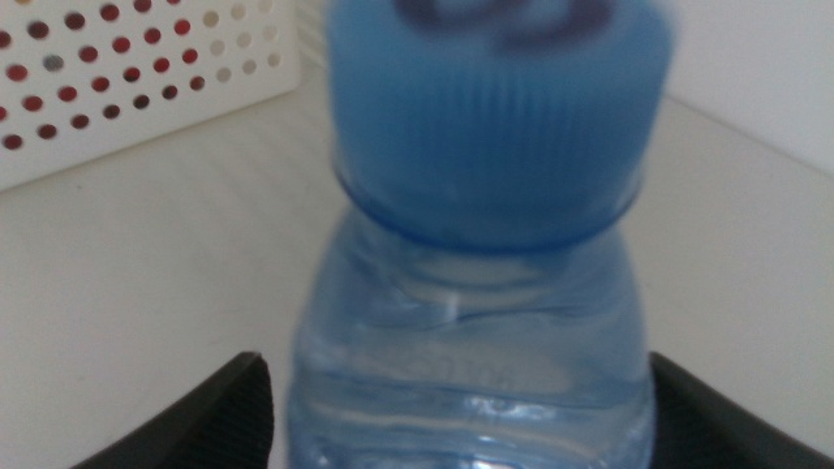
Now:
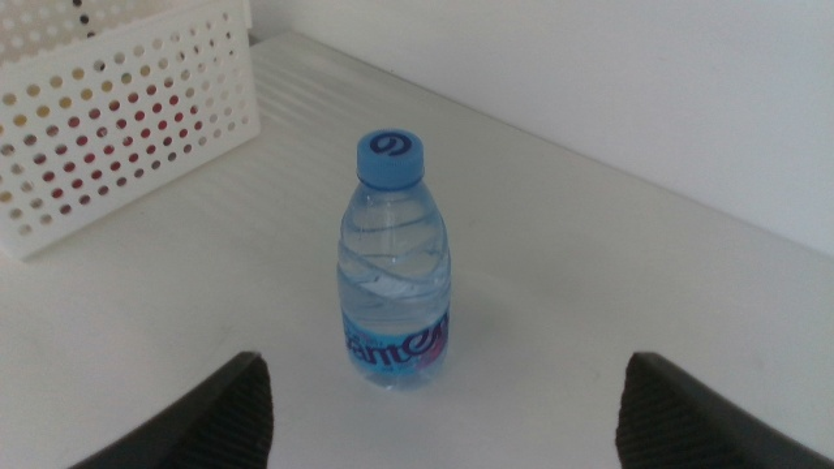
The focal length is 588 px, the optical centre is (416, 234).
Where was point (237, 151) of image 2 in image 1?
[258, 110]
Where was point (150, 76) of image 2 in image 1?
out of view
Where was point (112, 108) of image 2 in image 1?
[24, 1]
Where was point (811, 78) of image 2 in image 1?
out of view
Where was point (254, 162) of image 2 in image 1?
[278, 128]
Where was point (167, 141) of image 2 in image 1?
[132, 74]
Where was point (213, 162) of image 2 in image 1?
[216, 121]
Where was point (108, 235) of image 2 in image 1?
[13, 216]
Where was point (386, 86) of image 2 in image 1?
hidden
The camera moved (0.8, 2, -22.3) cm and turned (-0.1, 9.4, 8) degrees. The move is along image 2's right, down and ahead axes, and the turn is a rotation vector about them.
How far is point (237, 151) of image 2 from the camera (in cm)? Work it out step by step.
Match in image 1: (258, 110)
Lens distortion: small
Corrected for the turn = (258, 110) rotated by (0.1, -9.4, -8) degrees = (132, 133)
Shift in x = 132 - 237 = -105 px
Pixels from centre = 132 - 416 = -284 px
Depth = (focal length * move right - pixels from centre * move ahead) / shift = (588 * 0.8 - (-284) * (-22.3)) / (-105) = (470.4 - 6333.2) / (-105) = -5862.8 / (-105) = 55.8 cm
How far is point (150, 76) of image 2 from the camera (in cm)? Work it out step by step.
Match in image 1: out of view, so can't triangulate
Depth: about 45.1 cm
